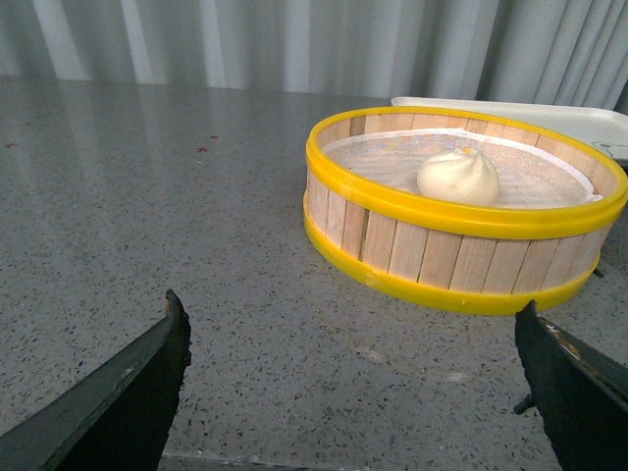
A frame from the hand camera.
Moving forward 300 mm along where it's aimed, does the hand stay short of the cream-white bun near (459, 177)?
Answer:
No.
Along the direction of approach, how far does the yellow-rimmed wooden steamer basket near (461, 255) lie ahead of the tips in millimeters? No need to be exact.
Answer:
100 mm.
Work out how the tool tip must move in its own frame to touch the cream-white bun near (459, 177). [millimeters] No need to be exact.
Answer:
Right by 90 mm, then down by 25 mm, then forward by 173 mm.
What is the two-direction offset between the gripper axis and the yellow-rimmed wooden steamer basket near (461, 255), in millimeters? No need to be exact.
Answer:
Right by 70 mm, then down by 42 mm.
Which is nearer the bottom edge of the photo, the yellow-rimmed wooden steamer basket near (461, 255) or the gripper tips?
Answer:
The gripper tips.
